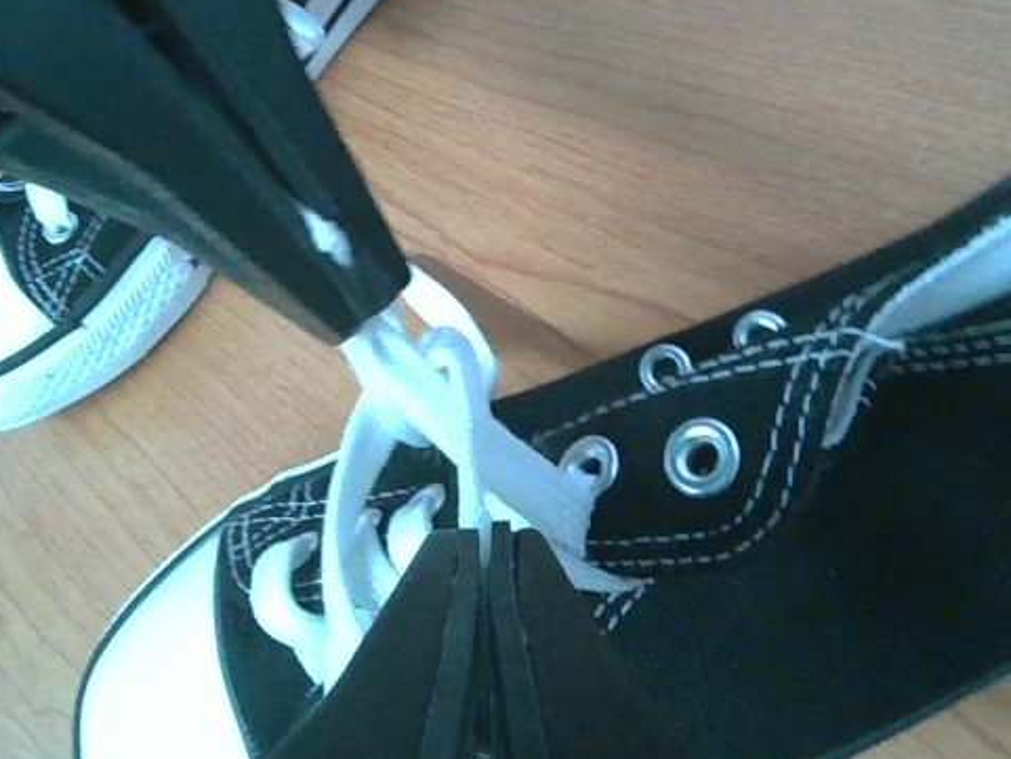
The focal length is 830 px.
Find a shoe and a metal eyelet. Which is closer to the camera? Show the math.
Shoe: pixel (49, 293), depth ≈ 22.6 cm
Metal eyelet: pixel (705, 444), depth ≈ 11.0 cm
Comparison: 11.0 < 22.6
Closer to the camera: metal eyelet
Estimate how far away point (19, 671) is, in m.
0.233
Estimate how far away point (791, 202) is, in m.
0.178
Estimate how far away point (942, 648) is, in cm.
11.6
